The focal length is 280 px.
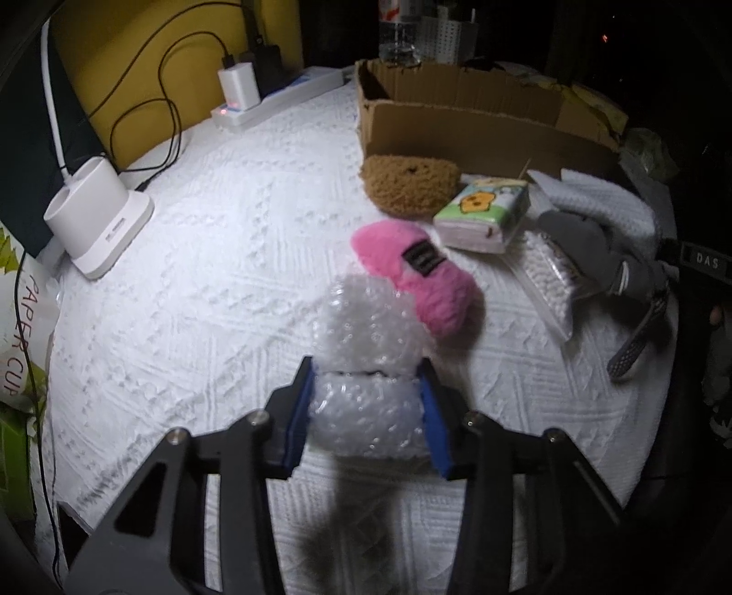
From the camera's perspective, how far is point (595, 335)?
0.486ft

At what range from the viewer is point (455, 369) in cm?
14.3

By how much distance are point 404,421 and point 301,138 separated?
0.898 feet

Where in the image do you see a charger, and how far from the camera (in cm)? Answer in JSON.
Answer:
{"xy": [247, 99], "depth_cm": 24.8}

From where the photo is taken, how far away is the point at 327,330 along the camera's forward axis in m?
0.10

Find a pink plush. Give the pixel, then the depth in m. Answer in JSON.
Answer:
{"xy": [419, 275], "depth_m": 0.133}

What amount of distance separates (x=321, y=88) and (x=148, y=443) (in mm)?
435

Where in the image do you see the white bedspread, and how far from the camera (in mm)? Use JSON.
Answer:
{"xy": [229, 256], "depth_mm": 180}

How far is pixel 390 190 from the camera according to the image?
0.577 feet

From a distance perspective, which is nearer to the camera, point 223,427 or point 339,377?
point 339,377

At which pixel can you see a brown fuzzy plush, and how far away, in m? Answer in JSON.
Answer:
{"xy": [407, 186], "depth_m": 0.173}

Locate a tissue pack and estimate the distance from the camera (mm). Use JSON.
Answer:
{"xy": [485, 213], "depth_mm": 147}

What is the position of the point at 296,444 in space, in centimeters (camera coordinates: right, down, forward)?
(-2.0, 4.4, 7.3)

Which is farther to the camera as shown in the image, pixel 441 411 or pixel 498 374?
pixel 498 374

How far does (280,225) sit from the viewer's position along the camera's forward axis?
0.19 meters

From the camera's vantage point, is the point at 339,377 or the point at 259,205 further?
the point at 259,205

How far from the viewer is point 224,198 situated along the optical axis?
210mm

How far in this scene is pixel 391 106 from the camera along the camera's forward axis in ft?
0.52

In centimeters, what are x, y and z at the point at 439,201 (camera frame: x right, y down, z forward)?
(5.0, -6.3, 17.5)

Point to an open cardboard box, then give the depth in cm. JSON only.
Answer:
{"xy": [467, 115], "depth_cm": 16.1}

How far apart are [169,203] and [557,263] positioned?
0.32 m

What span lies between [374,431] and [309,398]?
0.083 ft

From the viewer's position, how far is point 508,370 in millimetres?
141
